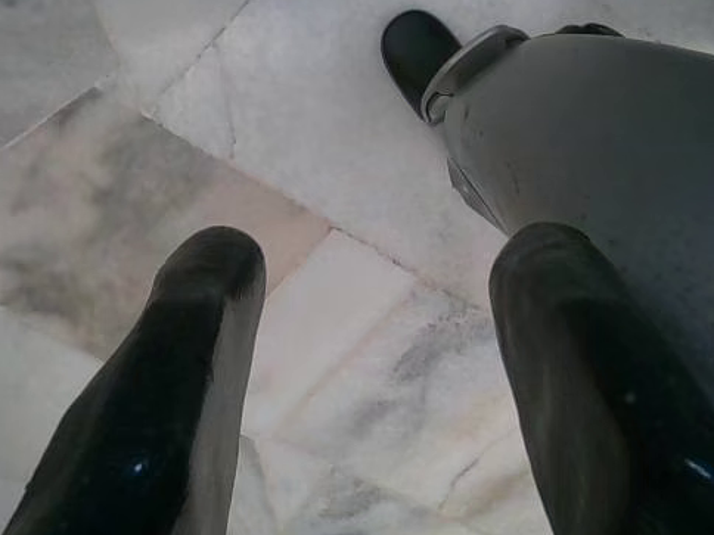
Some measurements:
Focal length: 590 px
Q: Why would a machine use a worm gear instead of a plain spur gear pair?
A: A worm gear gives a large speed reduction in a compact space and often resists being back-driven.
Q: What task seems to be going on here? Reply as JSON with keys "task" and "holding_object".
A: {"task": "unclear, no manipulation visible", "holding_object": false}
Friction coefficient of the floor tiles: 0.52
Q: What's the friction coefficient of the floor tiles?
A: The floor tiles have a friction coefficient of 0.52.
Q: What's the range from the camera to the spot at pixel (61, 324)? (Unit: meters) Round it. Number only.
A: 0.65
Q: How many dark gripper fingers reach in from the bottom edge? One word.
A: Two
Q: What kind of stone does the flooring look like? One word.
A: Marble
